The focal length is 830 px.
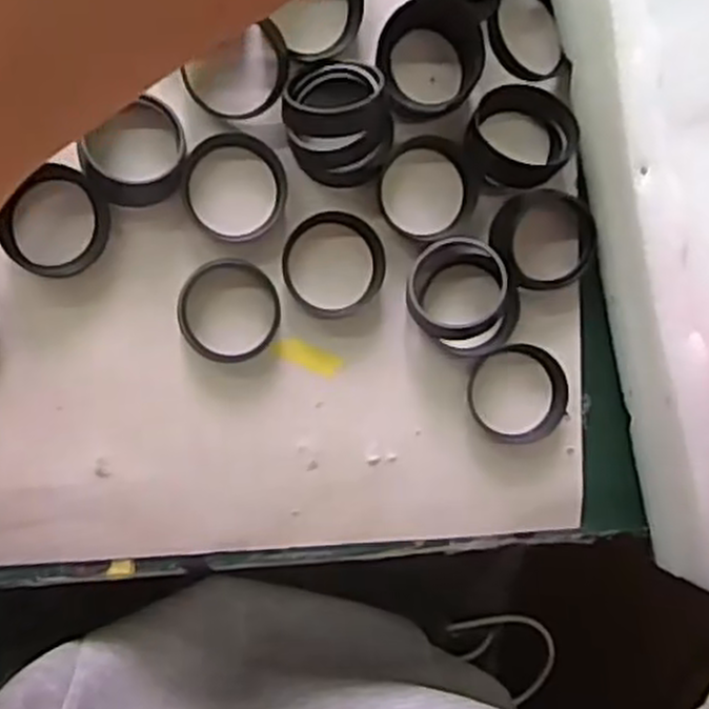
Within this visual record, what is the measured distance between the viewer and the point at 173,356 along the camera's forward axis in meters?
0.352

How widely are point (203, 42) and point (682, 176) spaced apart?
269 mm

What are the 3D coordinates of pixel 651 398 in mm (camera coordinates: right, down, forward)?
(127, 19, 363)

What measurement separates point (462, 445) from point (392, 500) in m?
0.040

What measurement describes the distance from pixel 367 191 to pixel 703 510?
0.644ft

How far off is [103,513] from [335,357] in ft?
0.396

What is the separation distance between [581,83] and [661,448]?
0.522 feet

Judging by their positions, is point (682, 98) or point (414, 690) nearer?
point (682, 98)

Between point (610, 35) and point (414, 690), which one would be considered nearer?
point (610, 35)

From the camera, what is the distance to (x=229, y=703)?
1.367 ft

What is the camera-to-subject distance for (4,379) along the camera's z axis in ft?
1.120

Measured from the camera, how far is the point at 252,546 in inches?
14.27

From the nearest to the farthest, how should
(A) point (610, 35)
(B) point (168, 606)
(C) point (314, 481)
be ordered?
(A) point (610, 35) → (C) point (314, 481) → (B) point (168, 606)

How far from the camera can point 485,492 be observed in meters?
0.380

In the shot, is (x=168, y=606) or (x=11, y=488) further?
(x=168, y=606)

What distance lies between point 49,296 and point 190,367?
0.065 m

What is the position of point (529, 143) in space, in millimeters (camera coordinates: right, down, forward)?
(77, -93, 381)

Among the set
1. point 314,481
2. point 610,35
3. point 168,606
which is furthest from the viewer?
point 168,606

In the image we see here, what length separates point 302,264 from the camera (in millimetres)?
362

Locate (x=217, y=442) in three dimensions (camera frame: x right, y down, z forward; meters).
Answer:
(-0.060, 0.038, 0.357)

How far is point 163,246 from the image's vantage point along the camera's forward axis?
1.150 feet

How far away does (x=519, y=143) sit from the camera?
0.381m

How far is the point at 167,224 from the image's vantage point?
1.149ft
